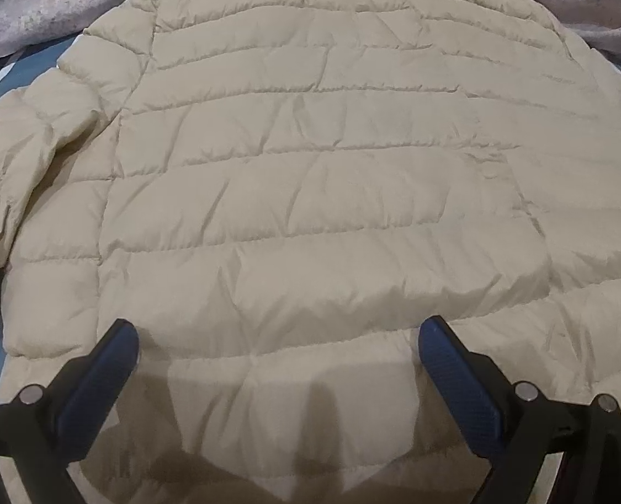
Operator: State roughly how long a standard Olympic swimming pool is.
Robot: A standard Olympic swimming pool is 50 metres long.
Operator: Tell me the distance between the camera and the beige quilted puffer jacket @ (314, 198). Reply in plain English.
Robot: The beige quilted puffer jacket @ (314, 198) lies at roughly 13.8 centimetres from the camera.
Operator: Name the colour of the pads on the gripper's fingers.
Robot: The pads on the gripper's fingers are dark blue.
Operator: What distance separates the surface at (300, 255) from the beige quilted puffer jacket @ (314, 198)? Reply in plain English.
Robot: Taking depth into account, the surface at (300, 255) and the beige quilted puffer jacket @ (314, 198) are 2.7 centimetres apart.
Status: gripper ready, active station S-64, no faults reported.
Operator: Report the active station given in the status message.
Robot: The active station is S-64.
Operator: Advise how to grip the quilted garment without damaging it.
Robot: Pinch a loose fold of the padded fabric gently and lift slowly, so the thin shell doesn't snag or tear.
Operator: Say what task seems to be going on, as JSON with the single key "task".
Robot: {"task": "handling a quilted garment laid out flat, possibly to fold it"}
